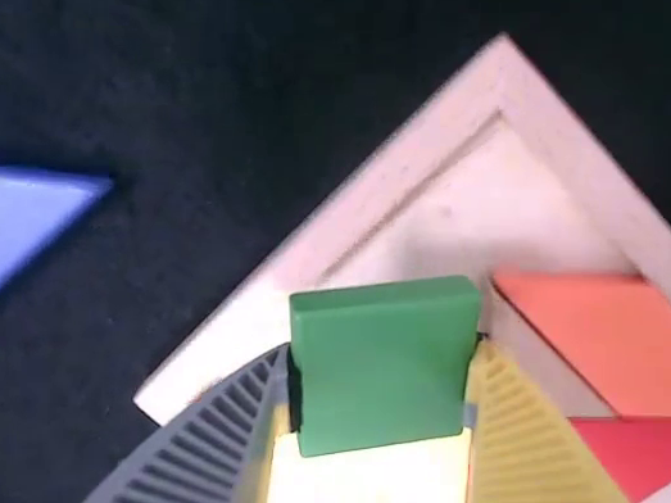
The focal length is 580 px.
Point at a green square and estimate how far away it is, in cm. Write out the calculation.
Position in the image: (384, 384)
Edges: (295, 376), (472, 356)
Size in the image = sqrt((472 - 295)^2 + (376 - 356)^2) = 178 px
Actual size ≈ 3.7 cm
Distance = focal length * actual size / size in the image = 580 * 3.7 / 178 = 12.1 cm
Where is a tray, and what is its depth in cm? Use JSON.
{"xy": [331, 248], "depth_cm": 13.3}
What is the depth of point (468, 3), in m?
0.117
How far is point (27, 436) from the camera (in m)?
0.159
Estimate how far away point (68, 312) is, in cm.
14.5
